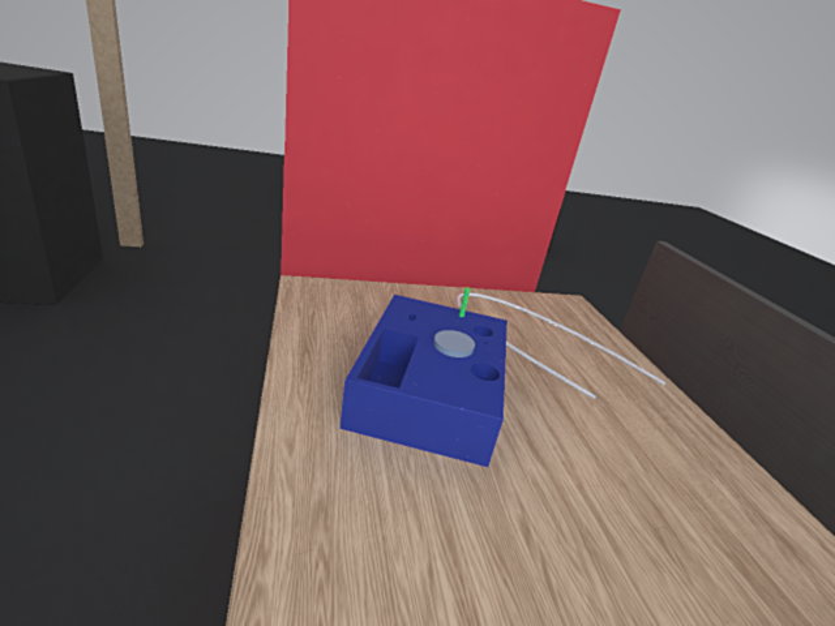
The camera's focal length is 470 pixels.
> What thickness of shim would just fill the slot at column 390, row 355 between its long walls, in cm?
4.5
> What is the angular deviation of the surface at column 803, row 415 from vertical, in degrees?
0
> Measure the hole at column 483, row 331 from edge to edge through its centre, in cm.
2.7
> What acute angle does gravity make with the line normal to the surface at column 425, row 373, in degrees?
0
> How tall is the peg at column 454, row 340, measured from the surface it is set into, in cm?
0.7
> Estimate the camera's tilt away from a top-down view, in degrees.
62
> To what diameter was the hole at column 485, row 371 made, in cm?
3.4
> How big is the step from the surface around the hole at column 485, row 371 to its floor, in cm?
2.0
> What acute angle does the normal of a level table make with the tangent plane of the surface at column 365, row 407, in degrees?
0
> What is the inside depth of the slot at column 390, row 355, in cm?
4.8
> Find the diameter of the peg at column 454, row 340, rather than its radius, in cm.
4.9
